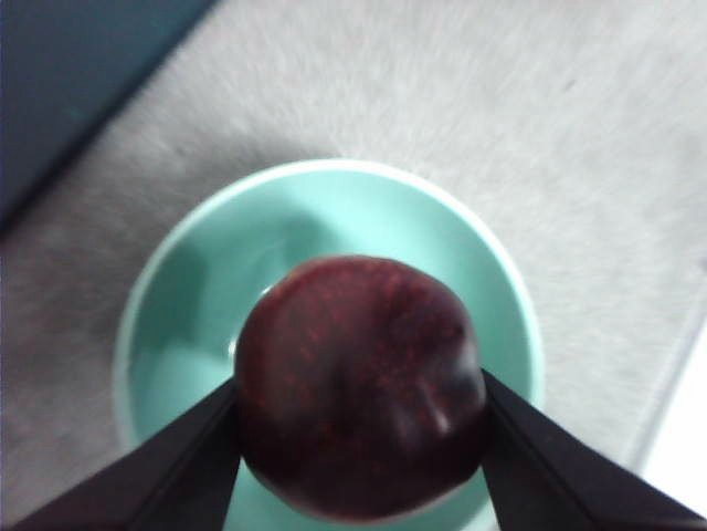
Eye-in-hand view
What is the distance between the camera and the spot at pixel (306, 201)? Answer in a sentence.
The spot at pixel (306, 201) has a depth from the camera of 17.0 centimetres.
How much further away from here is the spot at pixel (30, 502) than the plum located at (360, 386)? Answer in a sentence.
Along the optical axis, the spot at pixel (30, 502) is offset behind the plum located at (360, 386) by 7.9 centimetres.
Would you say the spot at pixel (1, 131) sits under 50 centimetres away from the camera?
Yes
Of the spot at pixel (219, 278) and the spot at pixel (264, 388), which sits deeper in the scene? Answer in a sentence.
For the spot at pixel (219, 278) versus the spot at pixel (264, 388), the deeper object is the spot at pixel (219, 278).
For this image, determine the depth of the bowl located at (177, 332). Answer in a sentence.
In this image, the depth of the bowl located at (177, 332) is roughly 15.9 centimetres.
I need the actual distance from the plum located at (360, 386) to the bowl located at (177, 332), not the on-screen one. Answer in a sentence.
The plum located at (360, 386) and the bowl located at (177, 332) are 8.7 centimetres apart.
